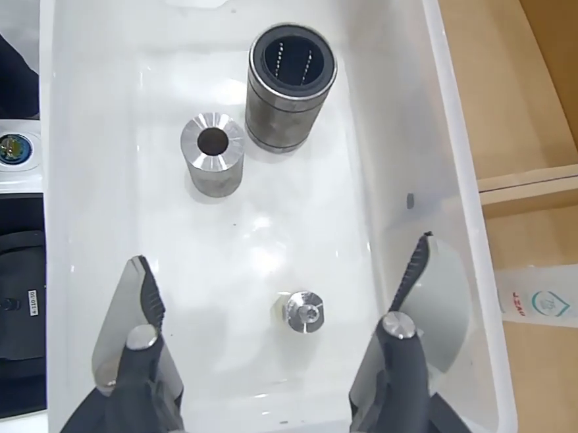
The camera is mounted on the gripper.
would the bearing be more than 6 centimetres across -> No
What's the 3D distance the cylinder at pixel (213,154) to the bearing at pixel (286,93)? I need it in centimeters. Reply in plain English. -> It's about 5.8 centimetres.
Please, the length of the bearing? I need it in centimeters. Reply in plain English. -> 8.1 centimetres.
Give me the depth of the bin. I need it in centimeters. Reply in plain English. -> 16.0 centimetres from the camera.
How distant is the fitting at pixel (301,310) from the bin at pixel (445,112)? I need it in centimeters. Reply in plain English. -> They're about 13.7 centimetres apart.
